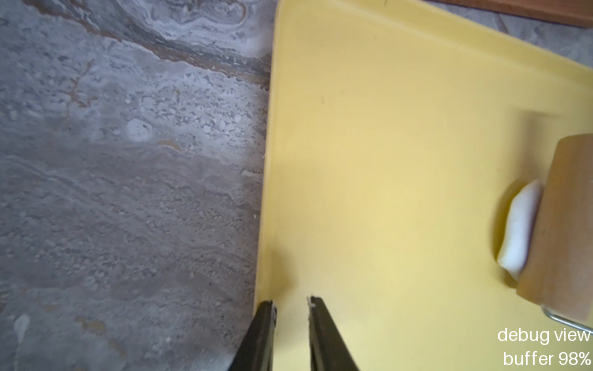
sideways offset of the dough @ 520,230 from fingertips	15 cm right
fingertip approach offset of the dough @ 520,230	5 cm
